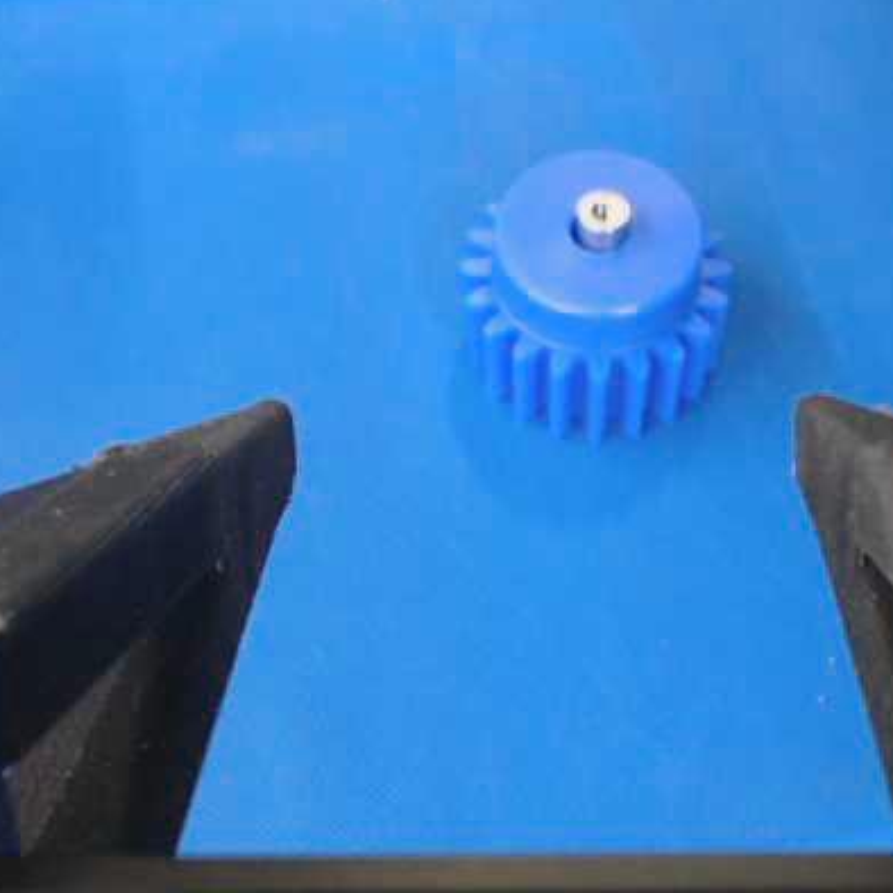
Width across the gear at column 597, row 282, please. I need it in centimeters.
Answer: 6.2 centimeters
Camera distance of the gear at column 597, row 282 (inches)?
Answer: 12.8 inches
